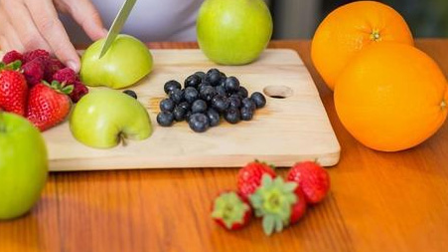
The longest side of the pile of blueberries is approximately 9 cm.
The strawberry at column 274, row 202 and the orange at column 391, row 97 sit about 14 cm from each other.
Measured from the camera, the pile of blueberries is 116 cm away.
